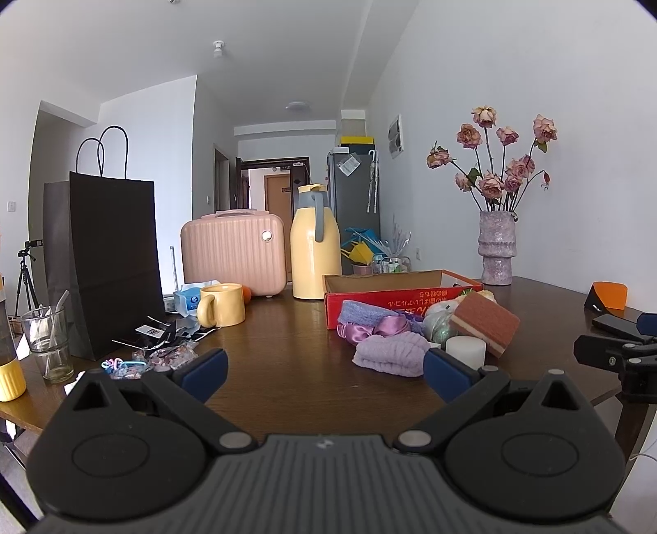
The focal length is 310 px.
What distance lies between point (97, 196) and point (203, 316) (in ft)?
1.015

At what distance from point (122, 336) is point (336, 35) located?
2.853 metres

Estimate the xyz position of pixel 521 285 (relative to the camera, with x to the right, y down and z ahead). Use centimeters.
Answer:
(63.4, 3.8, 86.0)

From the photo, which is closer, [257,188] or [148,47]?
[148,47]

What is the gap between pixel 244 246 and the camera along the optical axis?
0.829 meters

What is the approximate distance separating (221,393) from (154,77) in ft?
11.452

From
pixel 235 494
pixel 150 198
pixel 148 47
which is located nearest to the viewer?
pixel 235 494

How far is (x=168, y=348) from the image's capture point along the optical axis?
445 mm

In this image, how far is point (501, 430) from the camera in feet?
0.179

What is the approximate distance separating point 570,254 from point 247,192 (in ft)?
15.671

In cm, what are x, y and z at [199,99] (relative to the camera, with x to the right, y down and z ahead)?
(-140.9, -193.0, 278.2)

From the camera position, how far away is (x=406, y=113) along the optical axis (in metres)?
2.230

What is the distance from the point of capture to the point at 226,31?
192.5 centimetres

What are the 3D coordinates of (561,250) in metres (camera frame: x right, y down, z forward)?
(0.774, -0.078, 0.793)

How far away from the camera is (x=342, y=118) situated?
151.80 inches

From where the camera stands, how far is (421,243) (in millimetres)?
2220

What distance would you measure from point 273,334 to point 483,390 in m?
0.518

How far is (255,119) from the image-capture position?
4236 millimetres

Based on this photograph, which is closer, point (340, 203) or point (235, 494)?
point (235, 494)

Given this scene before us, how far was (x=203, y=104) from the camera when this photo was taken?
291.7 centimetres

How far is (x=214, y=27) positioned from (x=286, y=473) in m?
2.919

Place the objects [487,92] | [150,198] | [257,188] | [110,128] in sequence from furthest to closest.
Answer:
[257,188], [110,128], [487,92], [150,198]

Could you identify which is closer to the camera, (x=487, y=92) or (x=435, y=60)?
(x=487, y=92)
